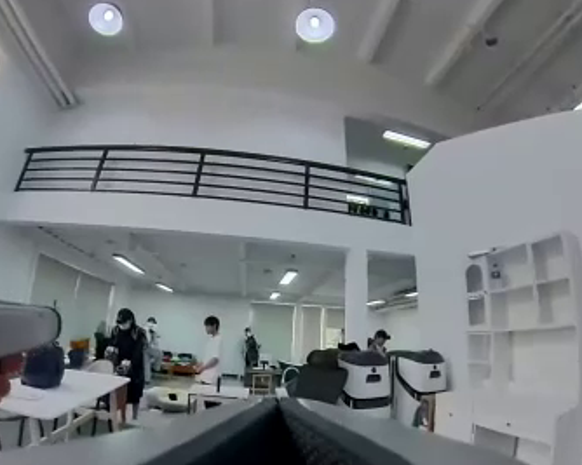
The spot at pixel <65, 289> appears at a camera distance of 13.8 feet.
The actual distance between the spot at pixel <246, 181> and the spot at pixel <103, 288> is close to 15.4 feet.
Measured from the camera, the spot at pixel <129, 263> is 14.2 feet away.
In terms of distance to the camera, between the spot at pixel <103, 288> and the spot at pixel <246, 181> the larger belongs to the spot at pixel <103, 288>.
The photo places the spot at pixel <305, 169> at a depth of 12.2 feet.
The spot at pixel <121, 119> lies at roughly 12.1 feet from the camera.
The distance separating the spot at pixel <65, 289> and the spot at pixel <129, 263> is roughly 5.5 feet.
